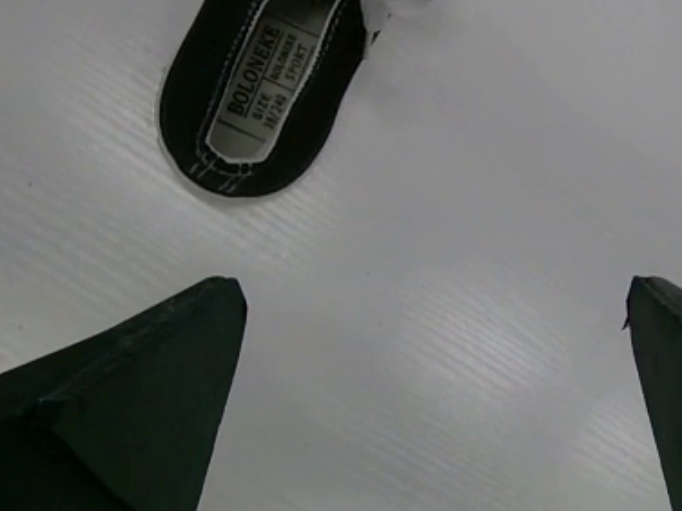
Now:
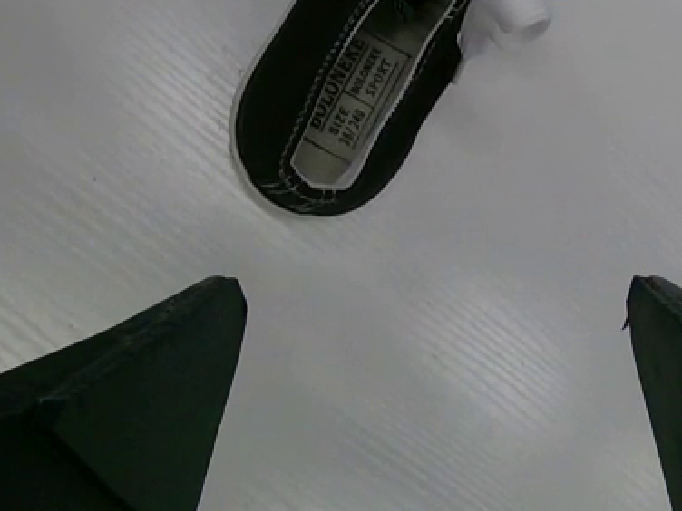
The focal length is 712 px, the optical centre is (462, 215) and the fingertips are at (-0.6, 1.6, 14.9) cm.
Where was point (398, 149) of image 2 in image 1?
[319, 125]
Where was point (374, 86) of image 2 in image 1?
[293, 70]
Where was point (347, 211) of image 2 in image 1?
[277, 190]
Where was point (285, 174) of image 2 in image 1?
[201, 153]
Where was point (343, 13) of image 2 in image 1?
[248, 0]
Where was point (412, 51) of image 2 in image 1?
[320, 31]
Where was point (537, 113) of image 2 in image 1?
[456, 82]
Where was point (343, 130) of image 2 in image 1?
[266, 114]
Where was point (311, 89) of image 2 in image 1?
[221, 72]
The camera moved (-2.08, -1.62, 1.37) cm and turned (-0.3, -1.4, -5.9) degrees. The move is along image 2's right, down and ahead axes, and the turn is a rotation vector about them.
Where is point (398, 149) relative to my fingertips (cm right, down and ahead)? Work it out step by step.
In image 1: (319, 125)
Lens distortion: small
Corrected for the turn = (319, 125) rotated by (0.3, 1.4, 5.9) degrees = (347, 108)
Parallax in x = 347 - 398 = -51 px
Pixels from centre = 347 - 462 = -115 px
Depth = (focal length * move right - pixels from centre * move ahead) / parallax = (712 * (-2.08) - (-115) * 1.37) / (-51) = (-1480.96 - (-157.55)) / (-51) = -1323.41 / (-51) = 25.9 cm
Right of the camera = (x - centre x) * depth / focal length = (398 - 462) * 25.9 / 712 = -2.3 cm
Down from the camera = (y - centre y) * depth / focal length = (149 - 215) * 25.9 / 712 = -2.4 cm
From the fingertips = (right, down, depth) - fingertips = (-2.3, -2.4, 25.9) - (-0.6, 1.6, 14.9) = (-1.7, -4.0, 11.0) cm
Would closing now pinch that exact spot? no
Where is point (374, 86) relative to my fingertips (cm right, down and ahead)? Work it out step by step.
In image 1: (293, 70)
Lens distortion: small
Corrected for the turn = (293, 70) rotated by (0.3, 1.4, 5.9) degrees = (327, 51)
Parallax in x = 327 - 374 = -47 px
Pixels from centre = 327 - 462 = -135 px
Depth = (focal length * move right - pixels from centre * move ahead) / parallax = (712 * (-2.08) - (-135) * 1.37) / (-47) = (-1480.96 - (-184.95)) / (-47) = -1296.01 / (-47) = 27.6 cm
Right of the camera = (x - centre x) * depth / focal length = (374 - 462) * 27.6 / 712 = -3.4 cm
Down from the camera = (y - centre y) * depth / focal length = (86 - 215) * 27.6 / 712 = -5.0 cm
From the fingertips = (right, down, depth) - fingertips = (-3.4, -5.0, 27.6) - (-0.6, 1.6, 14.9) = (-2.8, -6.6, 12.7) cm
Would closing now pinch that exact spot? no
